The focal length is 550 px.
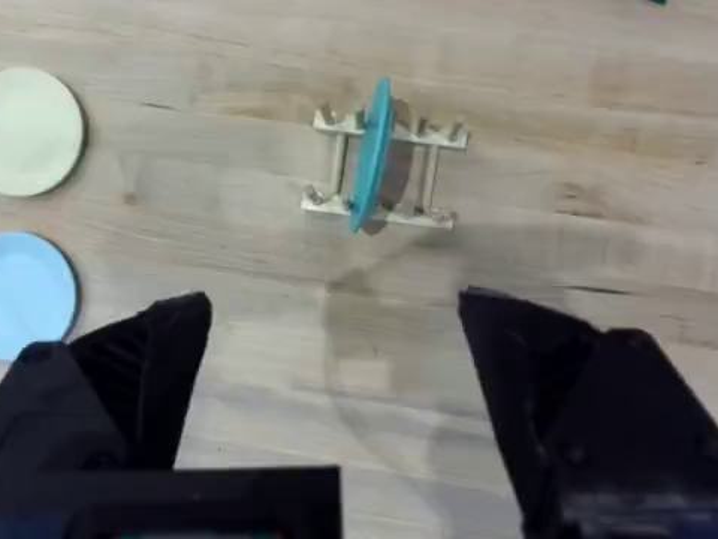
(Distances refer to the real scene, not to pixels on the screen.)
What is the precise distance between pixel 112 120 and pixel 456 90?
302mm

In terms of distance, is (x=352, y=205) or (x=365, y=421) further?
(x=365, y=421)

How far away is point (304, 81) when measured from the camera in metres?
0.468

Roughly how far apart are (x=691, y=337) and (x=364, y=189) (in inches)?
11.81

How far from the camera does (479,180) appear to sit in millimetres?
463

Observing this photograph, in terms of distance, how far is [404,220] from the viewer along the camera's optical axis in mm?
448

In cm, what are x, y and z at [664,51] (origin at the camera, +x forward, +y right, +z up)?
(45.7, 24.9, 17.8)

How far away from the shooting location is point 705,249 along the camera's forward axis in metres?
0.456

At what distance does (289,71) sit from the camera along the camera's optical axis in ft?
1.537

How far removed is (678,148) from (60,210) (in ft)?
1.735

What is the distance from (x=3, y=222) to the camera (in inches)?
18.85

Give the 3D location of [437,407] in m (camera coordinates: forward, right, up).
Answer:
(0.465, 0.065, -0.116)

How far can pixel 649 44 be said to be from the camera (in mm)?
457

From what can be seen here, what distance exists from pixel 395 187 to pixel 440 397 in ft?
0.592

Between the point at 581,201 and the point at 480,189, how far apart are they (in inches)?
3.21

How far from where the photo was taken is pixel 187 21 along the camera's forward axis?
18.57 inches

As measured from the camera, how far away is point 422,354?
0.465 m

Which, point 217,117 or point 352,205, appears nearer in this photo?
point 352,205

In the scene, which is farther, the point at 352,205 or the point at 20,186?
the point at 20,186

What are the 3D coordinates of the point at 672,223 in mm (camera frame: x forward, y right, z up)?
(457, 254, 37)

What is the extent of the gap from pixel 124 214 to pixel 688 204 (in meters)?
0.475
